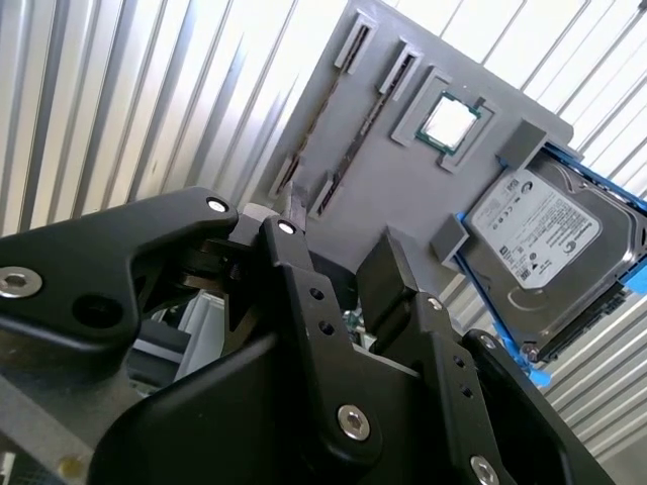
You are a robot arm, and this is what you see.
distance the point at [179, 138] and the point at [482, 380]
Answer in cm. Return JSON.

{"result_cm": 29.3}

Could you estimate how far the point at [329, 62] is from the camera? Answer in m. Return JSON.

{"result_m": 0.290}

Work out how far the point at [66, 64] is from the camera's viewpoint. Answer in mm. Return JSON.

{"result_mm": 294}

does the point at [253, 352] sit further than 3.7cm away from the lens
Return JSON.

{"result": true}

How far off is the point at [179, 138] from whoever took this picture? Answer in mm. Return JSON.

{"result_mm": 322}

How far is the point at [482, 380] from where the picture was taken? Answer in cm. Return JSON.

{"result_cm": 10.7}

